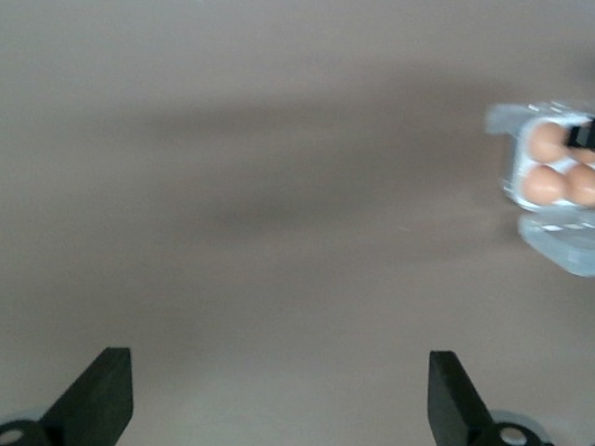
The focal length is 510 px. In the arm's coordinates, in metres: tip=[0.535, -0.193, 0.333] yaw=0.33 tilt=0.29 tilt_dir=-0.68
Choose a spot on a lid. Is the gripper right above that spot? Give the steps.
Lid: at (591, 243)
Spot straight below the gripper: (245, 120)
Gap right in the picture ≈ 0.320 m
Gap up in the picture ≈ -0.119 m
Picture right, in the arm's axes = (cos(yaw), sin(yaw)) = (cos(0.33), sin(0.33)) = (0.946, 0.324)
Picture up, in the arm's axes = (-sin(yaw), cos(yaw)) = (-0.324, 0.946)
Move = gap right × picture right + gap up × picture up = 0.320 × (0.946, 0.324) + (-0.119) × (-0.324, 0.946) = (0.341, -0.009) m
Target = tip + move = (0.535, -0.193) + (0.341, -0.009) = (0.876, -0.202) m
Length of the move = √(0.341² + (-0.009)²) = 0.341 m
Lined up (within 0.02 m)? 0.341 ≥ 0.02, so no
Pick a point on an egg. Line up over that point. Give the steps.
Egg: at (542, 187)
Spot straight below the gripper: (245, 120)
Gap right in the picture ≈ 0.292 m
Gap up in the picture ≈ -0.077 m
Picture right, in the arm's axes = (cos(yaw), sin(yaw)) = (cos(0.33), sin(0.33)) = (0.946, 0.324)
Picture up, in the arm's axes = (-sin(yaw), cos(yaw)) = (-0.324, 0.946)
Move = gap right × picture right + gap up × picture up = 0.292 × (0.946, 0.324) + (-0.077) × (-0.324, 0.946) = (0.301, 0.022) m
Target = tip + move = (0.535, -0.193) + (0.301, 0.022) = (0.836, -0.171) m
Length of the move = √(0.301² + 0.022²) = 0.302 m
Already lined up (within 0.02 m)? 0.302 ≥ 0.02, so no
